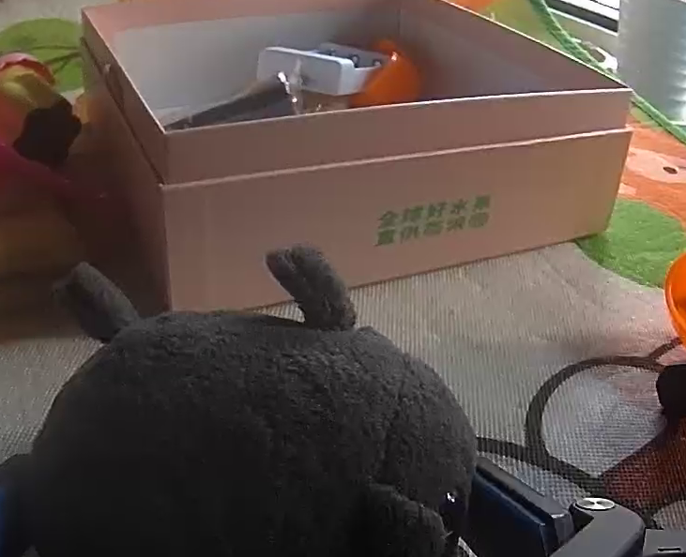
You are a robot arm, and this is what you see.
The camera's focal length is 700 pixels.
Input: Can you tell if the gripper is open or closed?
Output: Not for sure, since the dark plush in the foreground hides most of the gripper area.
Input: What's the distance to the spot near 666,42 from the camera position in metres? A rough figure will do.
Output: 1.69 meters
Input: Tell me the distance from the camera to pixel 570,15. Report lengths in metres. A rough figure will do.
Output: 2.25 meters
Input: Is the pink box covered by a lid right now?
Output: No, its top is open.
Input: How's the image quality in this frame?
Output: It's a bit soft and grainy, with the dark foreground losing detail, but the main objects are still recognizable.
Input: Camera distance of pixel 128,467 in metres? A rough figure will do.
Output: 0.10 meters
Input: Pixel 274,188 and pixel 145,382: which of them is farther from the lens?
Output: Pixel 274,188
